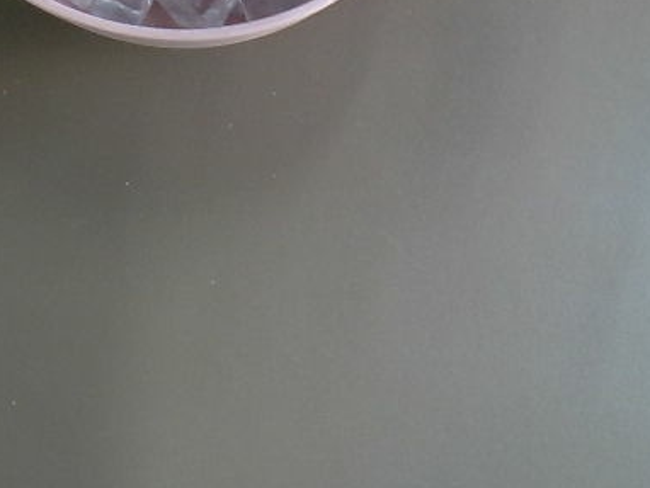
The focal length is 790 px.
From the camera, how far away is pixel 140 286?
339 mm

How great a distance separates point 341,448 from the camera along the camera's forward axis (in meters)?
0.350

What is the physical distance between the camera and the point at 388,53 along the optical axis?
35.7 centimetres

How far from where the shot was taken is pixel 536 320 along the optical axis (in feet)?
1.198

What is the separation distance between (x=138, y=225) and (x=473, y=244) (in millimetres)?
150

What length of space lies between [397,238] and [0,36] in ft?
0.633

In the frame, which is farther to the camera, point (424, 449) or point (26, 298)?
point (424, 449)

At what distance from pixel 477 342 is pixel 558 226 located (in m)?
0.064

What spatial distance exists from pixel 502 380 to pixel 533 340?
2.3 centimetres

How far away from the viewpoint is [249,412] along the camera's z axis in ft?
1.130

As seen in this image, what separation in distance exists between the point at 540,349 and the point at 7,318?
23.8 centimetres

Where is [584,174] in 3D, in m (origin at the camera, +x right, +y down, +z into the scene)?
(0.117, -0.031, 0.370)

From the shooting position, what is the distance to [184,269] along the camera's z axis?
1.121 ft

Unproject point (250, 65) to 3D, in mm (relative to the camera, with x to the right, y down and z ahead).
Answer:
(-33, -78, 348)

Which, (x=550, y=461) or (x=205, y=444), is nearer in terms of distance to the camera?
(x=205, y=444)

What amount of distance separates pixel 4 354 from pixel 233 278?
0.105m

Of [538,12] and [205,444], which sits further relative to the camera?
[538,12]

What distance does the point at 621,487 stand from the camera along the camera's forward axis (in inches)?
14.55

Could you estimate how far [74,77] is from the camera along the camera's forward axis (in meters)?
0.336

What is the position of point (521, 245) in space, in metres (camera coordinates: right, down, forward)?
(0.089, 0.001, 0.365)

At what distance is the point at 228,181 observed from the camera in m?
0.345
